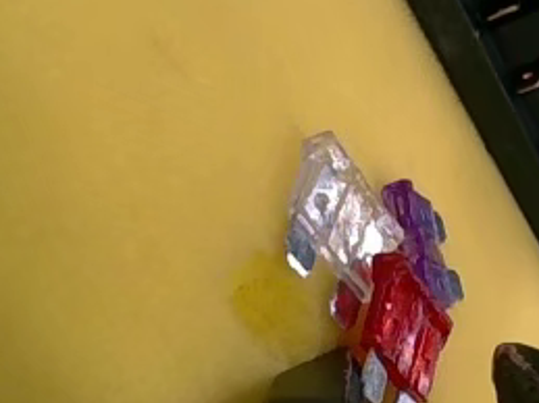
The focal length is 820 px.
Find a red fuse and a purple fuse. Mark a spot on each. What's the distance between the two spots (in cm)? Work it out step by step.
Red fuse: at (406, 331), depth ≈ 10.6 cm
Purple fuse: at (425, 233), depth ≈ 12.0 cm
Offset across the image ≈ 1.4 cm
Depth offset = 12.0 − 10.6 = 1.4 cm
Straight-line distance = √(offset across the image² + depth offset²) = √(1.4² + 1.4²) = 2.0 cm
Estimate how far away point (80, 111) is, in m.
0.07
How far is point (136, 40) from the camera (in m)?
0.08
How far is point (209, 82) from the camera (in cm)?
8.8
